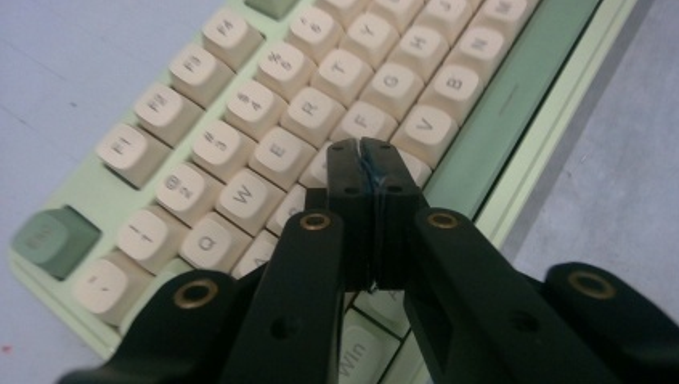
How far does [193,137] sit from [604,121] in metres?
0.159

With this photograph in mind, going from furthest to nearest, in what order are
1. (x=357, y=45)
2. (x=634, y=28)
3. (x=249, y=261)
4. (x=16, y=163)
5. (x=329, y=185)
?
(x=16, y=163) → (x=634, y=28) → (x=357, y=45) → (x=249, y=261) → (x=329, y=185)

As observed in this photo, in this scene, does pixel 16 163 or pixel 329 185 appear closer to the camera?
pixel 329 185

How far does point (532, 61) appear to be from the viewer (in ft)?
0.391

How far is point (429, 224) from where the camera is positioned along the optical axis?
0.076 meters

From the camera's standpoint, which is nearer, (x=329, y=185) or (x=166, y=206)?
(x=329, y=185)

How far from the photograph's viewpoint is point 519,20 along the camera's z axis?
0.410 feet

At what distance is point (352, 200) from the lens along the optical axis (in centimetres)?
8.2

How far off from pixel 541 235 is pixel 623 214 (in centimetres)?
3.0

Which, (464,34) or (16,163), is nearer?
(464,34)

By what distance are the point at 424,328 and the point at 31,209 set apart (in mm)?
186

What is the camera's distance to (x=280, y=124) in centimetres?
12.5

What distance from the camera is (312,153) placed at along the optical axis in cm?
12.0

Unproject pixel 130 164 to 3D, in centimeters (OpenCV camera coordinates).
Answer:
(-7.1, -0.9, 11.8)

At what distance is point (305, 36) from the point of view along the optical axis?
0.422 feet

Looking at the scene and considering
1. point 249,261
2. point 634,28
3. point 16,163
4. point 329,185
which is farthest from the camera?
point 16,163

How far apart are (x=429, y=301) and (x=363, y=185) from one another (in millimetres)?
31

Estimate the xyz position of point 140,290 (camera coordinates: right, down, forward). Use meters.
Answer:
(-0.063, 0.031, 0.109)

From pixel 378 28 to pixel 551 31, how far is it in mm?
61

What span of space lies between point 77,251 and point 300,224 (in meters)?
0.088

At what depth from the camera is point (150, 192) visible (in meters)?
0.122

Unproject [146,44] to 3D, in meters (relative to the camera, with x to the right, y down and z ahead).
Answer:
(-0.104, -0.080, 0.188)

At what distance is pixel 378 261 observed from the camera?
0.086 meters
